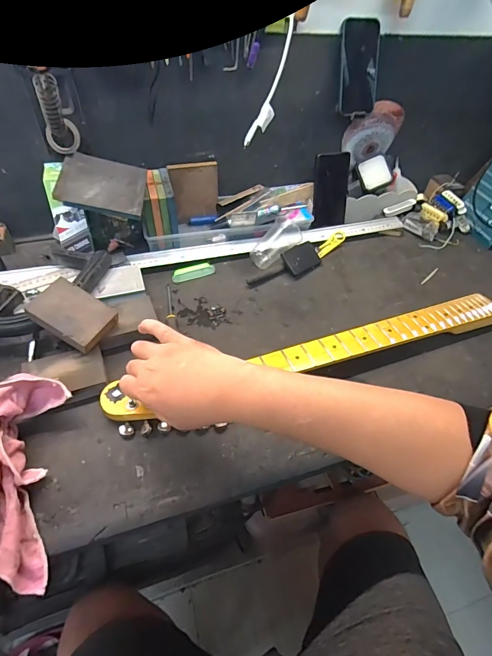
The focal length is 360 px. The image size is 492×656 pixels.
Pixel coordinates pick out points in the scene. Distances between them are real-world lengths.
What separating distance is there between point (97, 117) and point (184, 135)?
0.15 meters

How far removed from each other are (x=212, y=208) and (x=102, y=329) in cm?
39.7

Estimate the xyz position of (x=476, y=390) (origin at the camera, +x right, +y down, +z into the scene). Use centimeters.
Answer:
(34.4, 9.3, 54.0)

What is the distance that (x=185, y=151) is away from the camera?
70.4 cm

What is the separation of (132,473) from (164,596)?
74.6 centimetres

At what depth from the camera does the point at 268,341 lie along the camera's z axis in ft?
1.91

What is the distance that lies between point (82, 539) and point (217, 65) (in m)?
0.72

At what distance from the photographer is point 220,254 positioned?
0.71 meters

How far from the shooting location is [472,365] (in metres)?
0.57

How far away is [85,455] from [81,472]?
2.0cm

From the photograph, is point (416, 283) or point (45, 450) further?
point (416, 283)

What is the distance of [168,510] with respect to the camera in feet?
1.34

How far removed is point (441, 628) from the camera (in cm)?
51.0

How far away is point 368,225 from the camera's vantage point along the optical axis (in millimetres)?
803

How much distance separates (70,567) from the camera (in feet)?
2.19

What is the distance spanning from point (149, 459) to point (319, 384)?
0.24 meters

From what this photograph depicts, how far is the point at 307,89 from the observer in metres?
0.69

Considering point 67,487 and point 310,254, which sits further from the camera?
point 310,254

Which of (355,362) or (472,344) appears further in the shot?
(472,344)

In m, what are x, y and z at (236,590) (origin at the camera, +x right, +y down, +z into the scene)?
(-0.027, 0.713, 0.985)

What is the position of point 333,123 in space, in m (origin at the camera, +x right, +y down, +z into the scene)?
(0.185, -0.429, 0.761)

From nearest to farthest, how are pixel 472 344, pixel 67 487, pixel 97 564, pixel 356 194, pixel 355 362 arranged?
pixel 67 487 < pixel 355 362 < pixel 472 344 < pixel 97 564 < pixel 356 194

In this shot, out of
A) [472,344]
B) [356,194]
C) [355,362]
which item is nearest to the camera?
[355,362]
